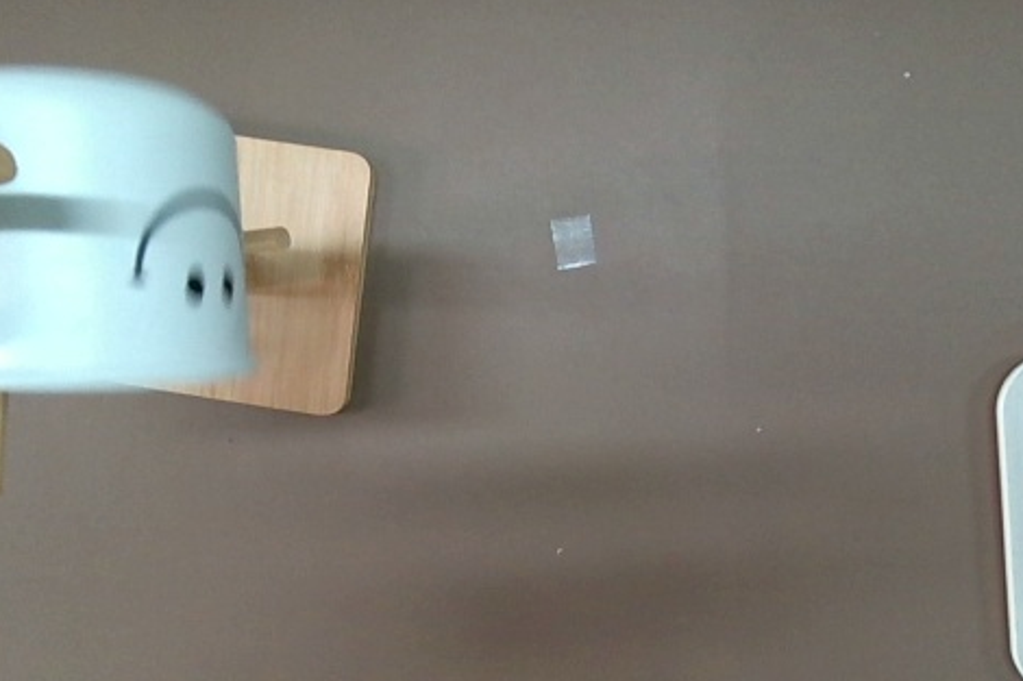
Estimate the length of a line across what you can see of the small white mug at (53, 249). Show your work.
Actual size ≈ 9.0 cm
Opposite edges: (53, 68), (53, 388)
Size in pixels = 388 - 68 = 320 px
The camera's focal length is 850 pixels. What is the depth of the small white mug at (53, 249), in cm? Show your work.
Depth = focal length · actual size / size in pixels = 850 · 9.0 / 320 = 23.9 cm
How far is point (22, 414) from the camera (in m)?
0.54
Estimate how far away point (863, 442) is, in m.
0.52
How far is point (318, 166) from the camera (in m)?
0.51
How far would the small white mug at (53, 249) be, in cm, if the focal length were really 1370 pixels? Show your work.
Depth = focal length · actual size / size in pixels = 1370 · 9.0 / 320 = 38.5 cm
